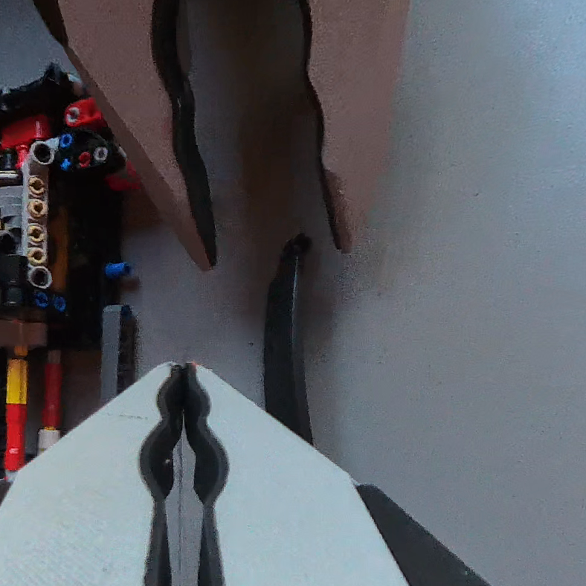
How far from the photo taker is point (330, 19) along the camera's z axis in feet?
0.47

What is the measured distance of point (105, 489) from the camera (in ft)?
0.28

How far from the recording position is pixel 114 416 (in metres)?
0.11

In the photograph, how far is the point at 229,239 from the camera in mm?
206

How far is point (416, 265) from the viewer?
18.0 centimetres

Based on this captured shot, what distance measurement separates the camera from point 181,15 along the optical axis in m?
0.23

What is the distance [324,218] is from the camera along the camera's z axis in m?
0.20

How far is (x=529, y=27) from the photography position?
0.18 m
